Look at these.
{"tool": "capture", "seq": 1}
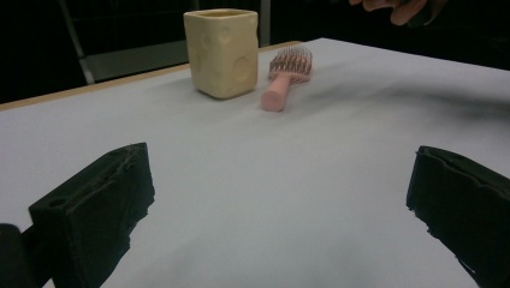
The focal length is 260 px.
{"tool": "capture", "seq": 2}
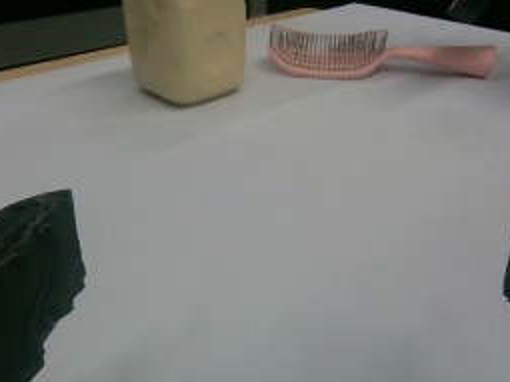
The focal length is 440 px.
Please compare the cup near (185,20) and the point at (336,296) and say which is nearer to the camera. point at (336,296)
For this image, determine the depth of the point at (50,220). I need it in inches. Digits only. 3.1
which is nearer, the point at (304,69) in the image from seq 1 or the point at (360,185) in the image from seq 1 point at (360,185) in the image from seq 1
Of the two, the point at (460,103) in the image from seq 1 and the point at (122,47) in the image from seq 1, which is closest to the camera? point at (460,103) in the image from seq 1
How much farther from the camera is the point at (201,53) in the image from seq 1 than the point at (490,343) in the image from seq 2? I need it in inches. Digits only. 6.8
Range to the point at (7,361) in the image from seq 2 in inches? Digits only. 2.7
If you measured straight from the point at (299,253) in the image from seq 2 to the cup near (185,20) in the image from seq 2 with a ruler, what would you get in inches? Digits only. 8.0
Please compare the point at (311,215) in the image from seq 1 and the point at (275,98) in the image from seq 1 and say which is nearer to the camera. point at (311,215) in the image from seq 1
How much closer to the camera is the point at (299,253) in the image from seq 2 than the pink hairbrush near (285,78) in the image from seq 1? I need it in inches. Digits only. 6.6
